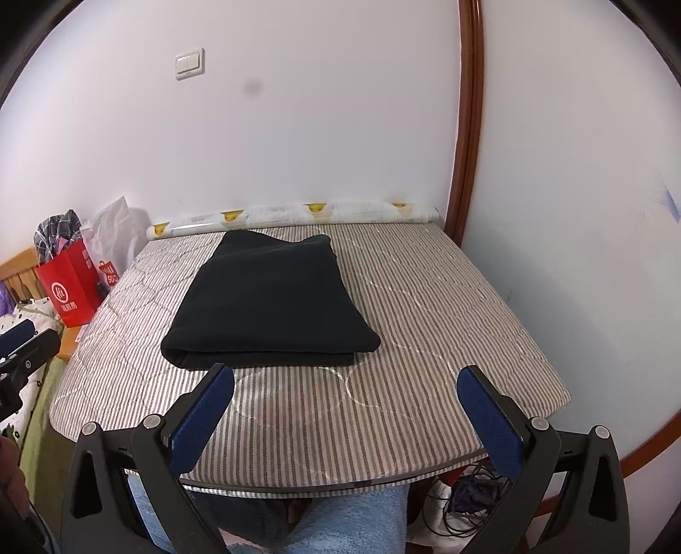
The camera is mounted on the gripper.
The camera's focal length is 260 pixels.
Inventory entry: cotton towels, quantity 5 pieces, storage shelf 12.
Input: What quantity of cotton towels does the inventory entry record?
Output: 5 pieces
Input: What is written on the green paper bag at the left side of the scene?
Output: The bag with writing is red, not green.
Input: What's the distance from my viewpoint to the dark folded garment at (268, 305), in millimeters? Number only.
Output: 378
Input: Please compute the straight-line distance between the striped quilted table cover at (426, 307) and the rolled sheet at (298, 215). Use millimeters. Number only.
Output: 456
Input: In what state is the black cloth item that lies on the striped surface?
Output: Folded
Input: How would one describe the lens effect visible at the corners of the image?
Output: The upper corners are darkened and the edges appear curved, as is typical of a wide-angle lens.
